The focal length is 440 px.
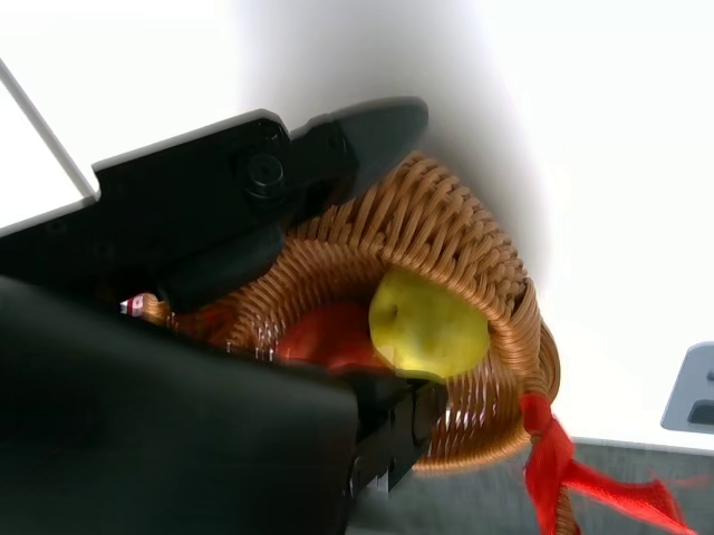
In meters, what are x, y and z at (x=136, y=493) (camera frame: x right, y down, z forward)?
(-0.031, 0.031, 0.060)

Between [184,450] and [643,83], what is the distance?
20.0 centimetres

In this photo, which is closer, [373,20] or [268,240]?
[268,240]

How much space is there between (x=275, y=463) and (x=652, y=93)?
193mm

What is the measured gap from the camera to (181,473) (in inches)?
2.49

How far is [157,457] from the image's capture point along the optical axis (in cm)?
6.2

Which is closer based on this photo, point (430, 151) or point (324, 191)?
point (324, 191)

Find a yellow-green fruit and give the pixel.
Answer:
(431, 326)

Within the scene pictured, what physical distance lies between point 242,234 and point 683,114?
189 mm

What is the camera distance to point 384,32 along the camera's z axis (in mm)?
178

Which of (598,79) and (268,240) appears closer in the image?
(268,240)

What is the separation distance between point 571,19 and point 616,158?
66mm

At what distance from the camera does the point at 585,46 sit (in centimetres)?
16.5

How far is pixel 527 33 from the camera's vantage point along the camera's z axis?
0.543 feet

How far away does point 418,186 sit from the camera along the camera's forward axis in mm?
132

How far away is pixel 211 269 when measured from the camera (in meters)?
0.08

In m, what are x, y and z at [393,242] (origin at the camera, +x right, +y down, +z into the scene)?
(0.009, -0.008, 0.126)

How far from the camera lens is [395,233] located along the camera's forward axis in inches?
4.96
